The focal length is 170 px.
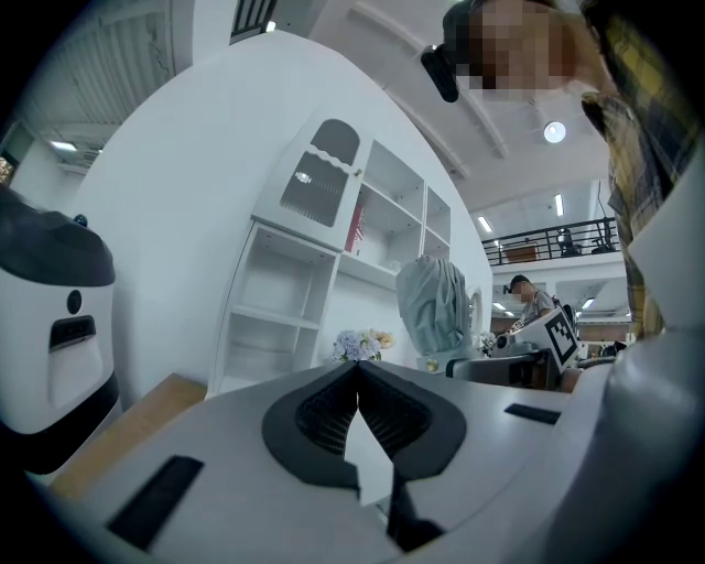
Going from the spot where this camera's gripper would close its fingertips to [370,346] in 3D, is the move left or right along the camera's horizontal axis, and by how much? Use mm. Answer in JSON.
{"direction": "right", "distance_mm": 50}

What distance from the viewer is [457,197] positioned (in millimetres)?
1648

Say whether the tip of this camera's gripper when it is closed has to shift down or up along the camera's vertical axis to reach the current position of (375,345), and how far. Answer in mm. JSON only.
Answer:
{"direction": "down", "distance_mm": 159}

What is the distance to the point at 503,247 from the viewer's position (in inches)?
149.51

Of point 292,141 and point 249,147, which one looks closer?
point 292,141

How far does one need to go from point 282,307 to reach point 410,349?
799mm

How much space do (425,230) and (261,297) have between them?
85.2cm

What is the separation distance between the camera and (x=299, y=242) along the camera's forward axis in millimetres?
485

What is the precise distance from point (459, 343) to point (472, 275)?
76.93 inches

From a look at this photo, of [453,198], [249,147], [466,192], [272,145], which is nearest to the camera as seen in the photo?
[249,147]

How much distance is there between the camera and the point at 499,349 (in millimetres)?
174

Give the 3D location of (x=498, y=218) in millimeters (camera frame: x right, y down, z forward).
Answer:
(5181, -2198, 4597)

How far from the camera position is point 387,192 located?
0.996 meters

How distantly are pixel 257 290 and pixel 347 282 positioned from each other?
0.418 m

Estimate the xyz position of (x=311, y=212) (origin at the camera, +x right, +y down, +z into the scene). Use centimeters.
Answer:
(-12.9, -21.3, 48.9)

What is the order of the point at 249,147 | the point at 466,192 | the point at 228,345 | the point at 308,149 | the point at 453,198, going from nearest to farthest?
the point at 228,345, the point at 308,149, the point at 249,147, the point at 453,198, the point at 466,192

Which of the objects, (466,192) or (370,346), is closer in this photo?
(370,346)

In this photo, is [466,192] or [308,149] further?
[466,192]

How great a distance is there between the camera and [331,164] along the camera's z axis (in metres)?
0.534

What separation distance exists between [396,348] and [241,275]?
2.982 feet

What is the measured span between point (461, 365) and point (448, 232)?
1.036 m

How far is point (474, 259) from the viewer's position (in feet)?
5.674

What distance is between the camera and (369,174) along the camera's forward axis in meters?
0.900

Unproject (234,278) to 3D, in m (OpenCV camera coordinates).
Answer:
(-0.311, -0.006, 0.383)

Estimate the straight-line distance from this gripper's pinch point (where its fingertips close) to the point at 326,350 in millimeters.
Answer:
709

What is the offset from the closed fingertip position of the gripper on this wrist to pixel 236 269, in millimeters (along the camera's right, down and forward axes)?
(-316, -82, 278)

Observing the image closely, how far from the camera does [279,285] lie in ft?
2.168
